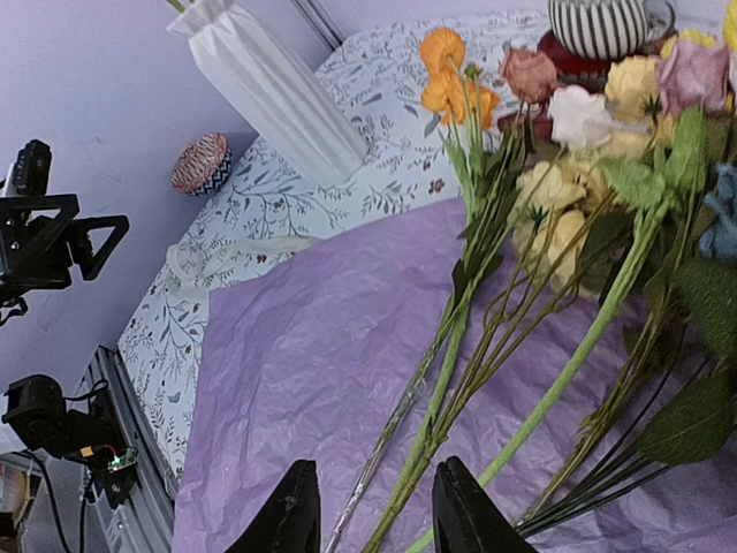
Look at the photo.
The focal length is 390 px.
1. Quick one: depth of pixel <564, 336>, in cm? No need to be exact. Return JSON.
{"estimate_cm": 22}
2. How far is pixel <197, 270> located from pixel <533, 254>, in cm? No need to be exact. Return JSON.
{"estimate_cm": 43}
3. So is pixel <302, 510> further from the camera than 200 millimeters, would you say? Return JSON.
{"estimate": false}
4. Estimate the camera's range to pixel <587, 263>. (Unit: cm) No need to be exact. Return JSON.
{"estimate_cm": 21}
